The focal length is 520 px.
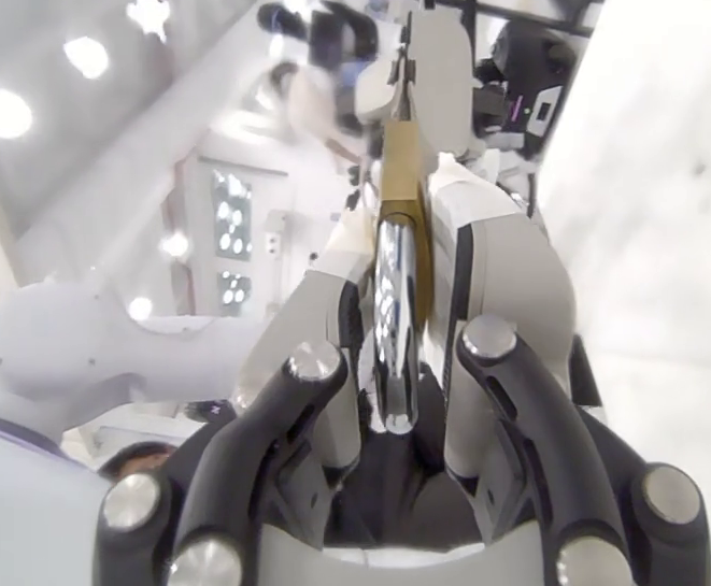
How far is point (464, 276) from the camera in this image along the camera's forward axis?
94mm

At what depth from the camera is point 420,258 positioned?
0.364 ft

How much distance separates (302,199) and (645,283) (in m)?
5.242

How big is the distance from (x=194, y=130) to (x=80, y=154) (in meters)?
1.019

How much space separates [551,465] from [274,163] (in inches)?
216.36

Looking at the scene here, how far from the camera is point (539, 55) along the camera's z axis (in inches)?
80.80

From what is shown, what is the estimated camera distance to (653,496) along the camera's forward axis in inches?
2.76

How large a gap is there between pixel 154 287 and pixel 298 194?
174.3cm

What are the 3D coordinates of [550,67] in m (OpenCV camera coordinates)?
(0.834, -0.979, 2.076)

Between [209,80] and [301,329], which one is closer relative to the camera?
[301,329]

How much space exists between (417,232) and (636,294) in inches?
10.93

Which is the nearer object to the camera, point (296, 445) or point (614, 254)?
point (296, 445)

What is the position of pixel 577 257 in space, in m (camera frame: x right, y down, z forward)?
(0.192, -0.030, 0.435)

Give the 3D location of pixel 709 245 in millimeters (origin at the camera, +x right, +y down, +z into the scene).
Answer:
(190, -24, 258)

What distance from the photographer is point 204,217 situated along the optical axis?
5613 millimetres

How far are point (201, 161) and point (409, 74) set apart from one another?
5532mm

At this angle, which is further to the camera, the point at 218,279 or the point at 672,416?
the point at 218,279

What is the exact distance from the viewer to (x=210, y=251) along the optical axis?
5767 millimetres

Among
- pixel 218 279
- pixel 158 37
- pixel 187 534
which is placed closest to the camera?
pixel 187 534

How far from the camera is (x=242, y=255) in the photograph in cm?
576.8

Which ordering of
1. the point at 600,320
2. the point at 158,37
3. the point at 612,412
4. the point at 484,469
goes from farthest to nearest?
the point at 158,37 → the point at 600,320 → the point at 612,412 → the point at 484,469

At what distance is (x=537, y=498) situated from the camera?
0.226 feet

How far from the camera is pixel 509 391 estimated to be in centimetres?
8.0
